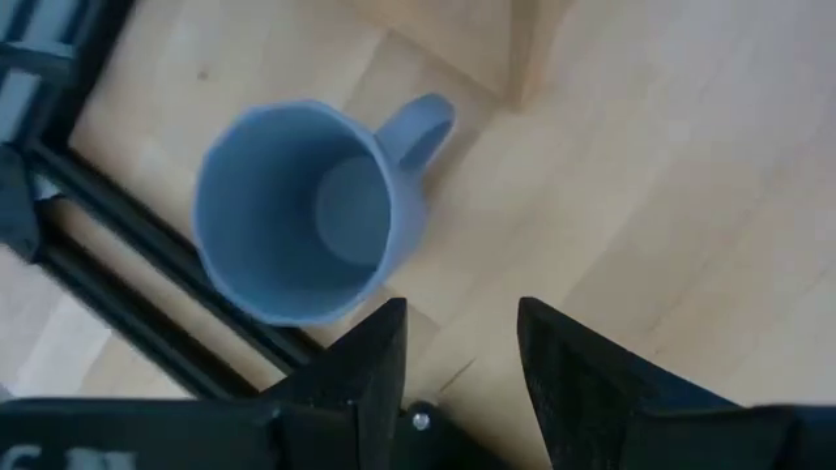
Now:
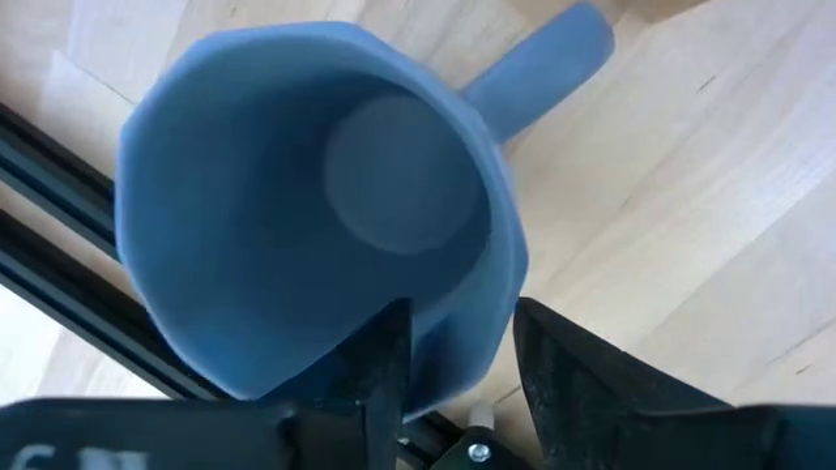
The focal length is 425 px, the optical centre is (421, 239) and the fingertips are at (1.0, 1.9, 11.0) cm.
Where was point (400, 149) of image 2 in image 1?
[364, 190]
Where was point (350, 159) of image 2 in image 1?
[332, 198]
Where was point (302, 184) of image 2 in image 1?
[298, 212]
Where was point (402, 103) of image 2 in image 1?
[362, 160]
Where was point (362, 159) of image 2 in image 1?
[339, 198]
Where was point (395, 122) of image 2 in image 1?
[358, 173]
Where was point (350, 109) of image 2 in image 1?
[332, 165]
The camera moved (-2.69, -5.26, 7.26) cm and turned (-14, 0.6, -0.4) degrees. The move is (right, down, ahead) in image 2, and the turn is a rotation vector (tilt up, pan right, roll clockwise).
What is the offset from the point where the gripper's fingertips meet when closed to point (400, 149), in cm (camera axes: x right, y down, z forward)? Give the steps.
In image 1: (364, 190)
Lens distortion: small
Without the rotation = (364, 190) rotated by (14, -0.6, 0.4) degrees = (357, 79)
Parallax in y = 79 − 149 = -70 px
Pixels from centre = 79 − 239 = -160 px
Depth = (focal length × move down − pixels from centre × move ahead) / parallax = (425 × (-5.26) − (-160) × 7.26) / (-70) = (-2235.5 − (-1161.6)) / (-70) = -1073.9 / (-70) = 15.3 cm
Right of the camera = (x − centre x) × depth / focal length = (400 − 421) × 15.3 / 425 = -0.8 cm
Down from the camera = (y − centre y) × depth / focal length = (149 − 239) × 15.3 / 425 = -3.2 cm
From the fingertips = (right, down, depth) − fingertips = (-0.8, -3.2, 15.3) − (1.0, 1.9, 11.0) = (-1.8, -5.1, 4.3) cm
Would the fingertips close on that exact spot? no
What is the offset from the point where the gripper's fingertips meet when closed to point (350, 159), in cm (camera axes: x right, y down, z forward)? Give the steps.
In image 1: (332, 198)
Lens distortion: small
Without the rotation = (332, 198) rotated by (14, -0.6, 0.4) degrees = (323, 87)
Parallax in y = 87 − 159 = -72 px
Pixels from centre = 87 − 239 = -152 px
Depth = (focal length × move down − pixels from centre × move ahead) / parallax = (425 × (-5.26) − (-152) × 7.26) / (-72) = (-2235.5 − (-1103.52)) / (-72) = -1131.98 / (-72) = 15.7 cm
Right of the camera = (x − centre x) × depth / focal length = (350 − 421) × 15.7 / 425 = -2.6 cm
Down from the camera = (y − centre y) × depth / focal length = (159 − 239) × 15.7 / 425 = -3.0 cm
From the fingertips = (right, down, depth) − fingertips = (-2.6, -3.0, 15.7) − (1.0, 1.9, 11.0) = (-3.6, -4.9, 4.7) cm
Would the fingertips close on that exact spot? no
